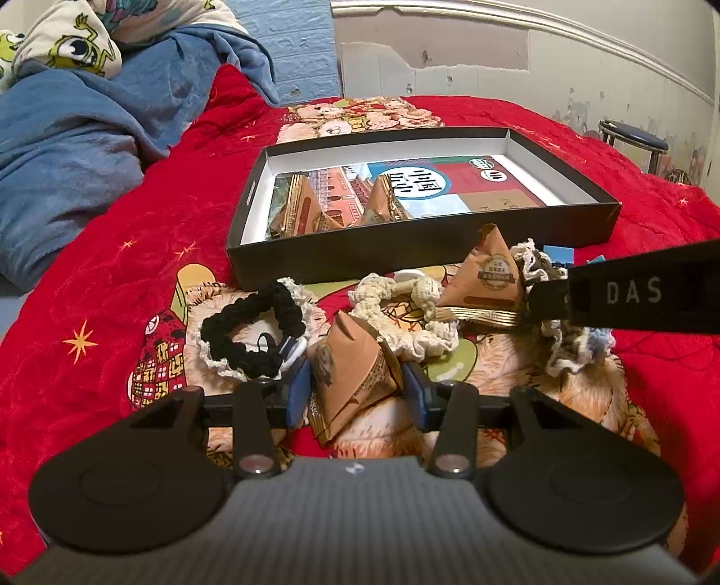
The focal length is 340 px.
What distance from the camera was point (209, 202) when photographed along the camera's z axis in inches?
13.58

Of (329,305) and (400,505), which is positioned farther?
(329,305)

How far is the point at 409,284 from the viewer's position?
0.661ft

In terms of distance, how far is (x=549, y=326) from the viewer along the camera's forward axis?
0.489ft

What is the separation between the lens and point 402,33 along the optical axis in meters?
0.847

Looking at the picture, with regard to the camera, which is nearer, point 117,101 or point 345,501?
point 345,501

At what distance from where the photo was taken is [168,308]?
0.220 metres

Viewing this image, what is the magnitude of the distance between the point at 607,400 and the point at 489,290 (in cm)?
9.6

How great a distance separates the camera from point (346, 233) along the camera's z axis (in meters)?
0.210

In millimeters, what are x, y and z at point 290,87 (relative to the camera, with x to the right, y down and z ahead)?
(-204, -622, 907)

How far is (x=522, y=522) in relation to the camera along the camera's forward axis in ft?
0.131

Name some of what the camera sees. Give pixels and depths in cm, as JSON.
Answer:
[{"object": "cream scrunchie", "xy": [405, 315], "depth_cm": 20.1}, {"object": "brown pyramid packet", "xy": [353, 376], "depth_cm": 13.1}, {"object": "black scrunchie", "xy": [252, 333], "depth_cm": 20.0}]

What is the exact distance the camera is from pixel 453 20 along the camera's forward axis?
2.724ft

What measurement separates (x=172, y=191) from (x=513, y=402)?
441 mm

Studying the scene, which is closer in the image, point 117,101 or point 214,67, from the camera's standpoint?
point 117,101

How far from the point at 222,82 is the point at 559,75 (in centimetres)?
125.5

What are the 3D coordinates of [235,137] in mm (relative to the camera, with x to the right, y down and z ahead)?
(-221, -273, 546)

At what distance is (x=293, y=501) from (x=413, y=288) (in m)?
0.163
